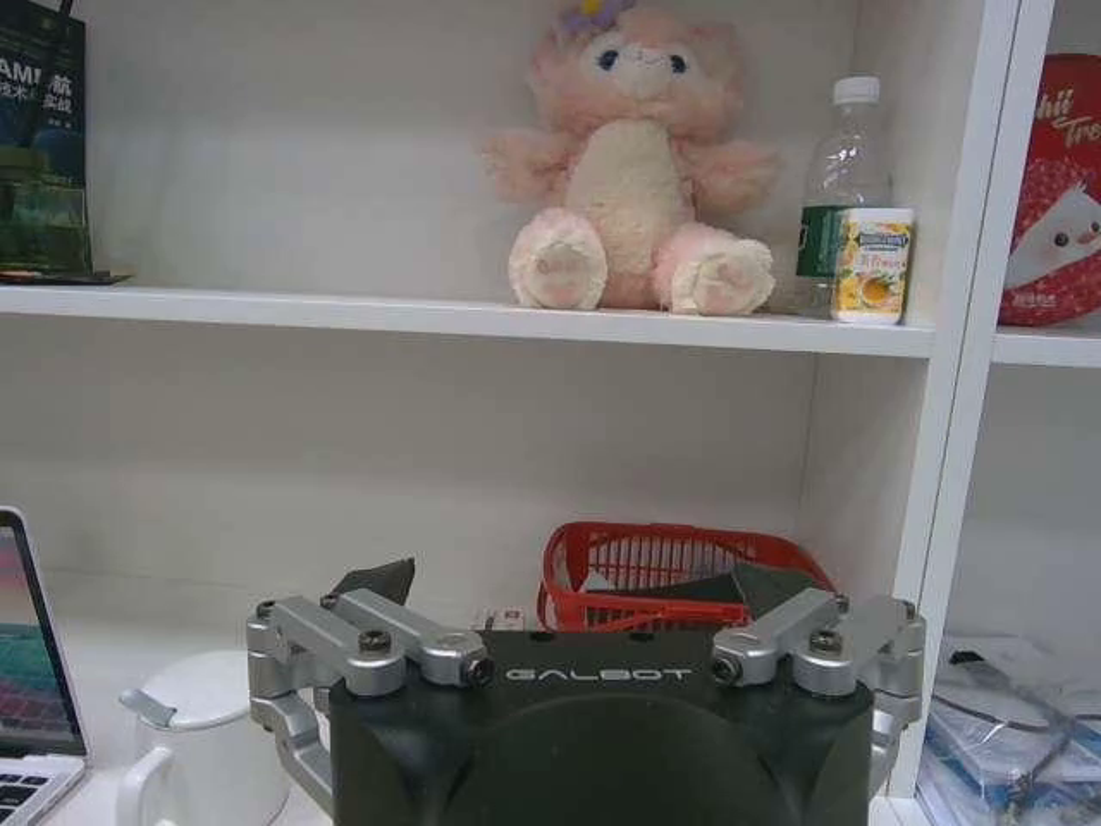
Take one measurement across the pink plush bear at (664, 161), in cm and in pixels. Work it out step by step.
Actual span ≈ 23.4 cm
Endpoints: (489, 158), (774, 163)
Apparent span = √((774 − 489)² + (163 − 158)²) = 285 px
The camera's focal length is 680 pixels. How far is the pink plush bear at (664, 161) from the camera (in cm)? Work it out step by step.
Distance from the camera = focal length × actual span / apparent span = 680 × 23.4 / 285 = 55.8 cm
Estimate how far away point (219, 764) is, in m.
0.413
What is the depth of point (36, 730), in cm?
47.6
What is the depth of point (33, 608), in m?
0.436
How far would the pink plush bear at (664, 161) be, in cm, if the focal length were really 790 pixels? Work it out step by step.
Distance from the camera = focal length × actual span / apparent span = 790 × 23.4 / 285 = 64.9 cm
